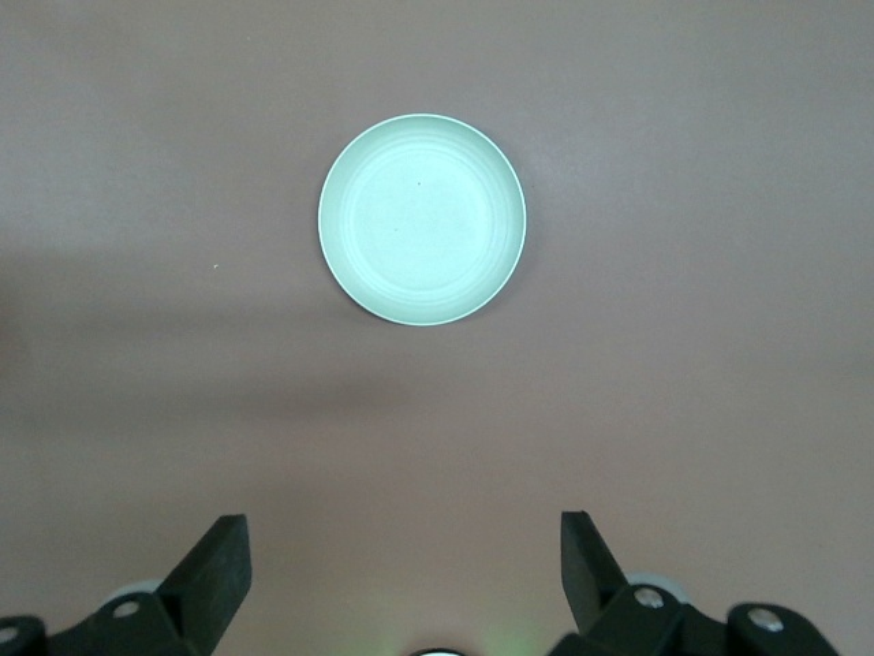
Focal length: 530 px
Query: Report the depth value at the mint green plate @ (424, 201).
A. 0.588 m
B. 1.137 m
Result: A. 0.588 m
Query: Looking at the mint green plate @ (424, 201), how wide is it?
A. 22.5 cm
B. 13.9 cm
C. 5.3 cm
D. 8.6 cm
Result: A. 22.5 cm
